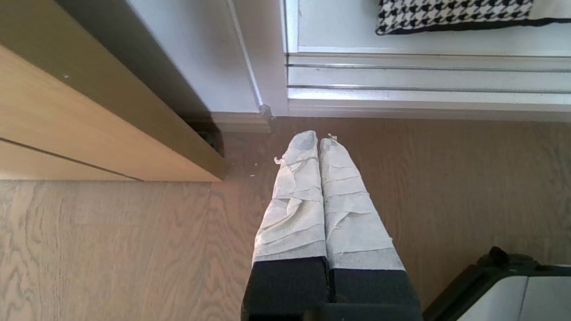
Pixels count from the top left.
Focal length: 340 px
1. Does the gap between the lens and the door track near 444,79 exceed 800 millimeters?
No
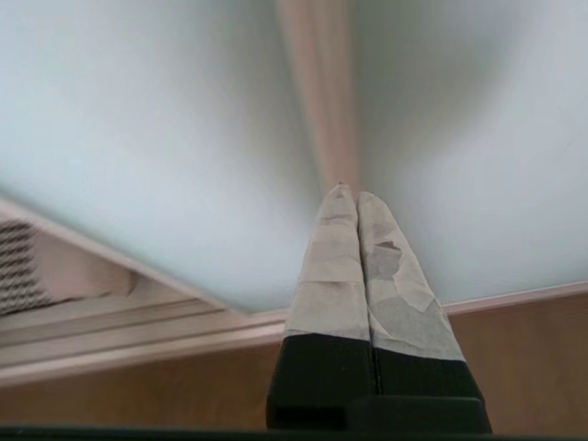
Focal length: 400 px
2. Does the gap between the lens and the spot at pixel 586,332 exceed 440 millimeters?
Yes
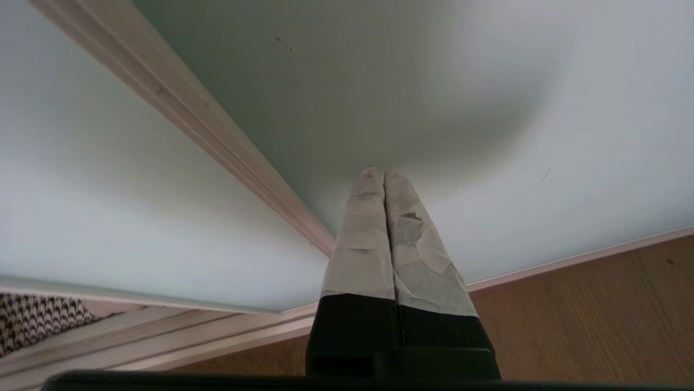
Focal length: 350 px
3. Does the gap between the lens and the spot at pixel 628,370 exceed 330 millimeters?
Yes
